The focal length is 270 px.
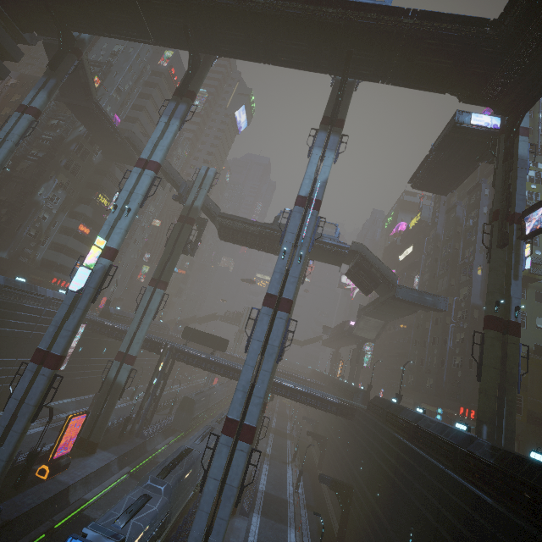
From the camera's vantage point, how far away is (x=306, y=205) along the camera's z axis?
23859 millimetres

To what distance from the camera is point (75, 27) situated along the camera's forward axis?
29.7 m

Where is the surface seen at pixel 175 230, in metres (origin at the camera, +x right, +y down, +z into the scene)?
(-12.33, -5.20, 35.06)

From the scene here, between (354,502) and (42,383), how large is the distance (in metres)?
29.7

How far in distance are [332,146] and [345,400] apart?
31.0 m

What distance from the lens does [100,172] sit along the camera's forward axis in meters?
48.3

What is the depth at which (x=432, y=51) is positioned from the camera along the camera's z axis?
2191 cm

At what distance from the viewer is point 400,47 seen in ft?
73.1

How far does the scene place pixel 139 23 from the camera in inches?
1063

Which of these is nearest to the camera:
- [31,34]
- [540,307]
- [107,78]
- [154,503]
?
[154,503]

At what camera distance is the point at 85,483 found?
2414 cm

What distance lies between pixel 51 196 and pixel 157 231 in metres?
33.7

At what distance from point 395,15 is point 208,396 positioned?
5645cm

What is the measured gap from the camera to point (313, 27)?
22.9 m

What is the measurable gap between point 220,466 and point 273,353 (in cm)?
780

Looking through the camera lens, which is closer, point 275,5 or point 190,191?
point 275,5

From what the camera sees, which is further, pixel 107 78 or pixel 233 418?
pixel 107 78

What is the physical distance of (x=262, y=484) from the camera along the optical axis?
3309cm

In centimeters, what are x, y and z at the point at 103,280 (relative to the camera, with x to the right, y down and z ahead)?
(-1373, 80, 2225)

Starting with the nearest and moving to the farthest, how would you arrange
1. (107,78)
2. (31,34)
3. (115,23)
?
(115,23)
(31,34)
(107,78)

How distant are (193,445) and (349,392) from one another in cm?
2456

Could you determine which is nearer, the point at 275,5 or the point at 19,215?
the point at 275,5

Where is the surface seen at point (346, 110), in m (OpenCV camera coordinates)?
(7.27, -15.39, 25.98)
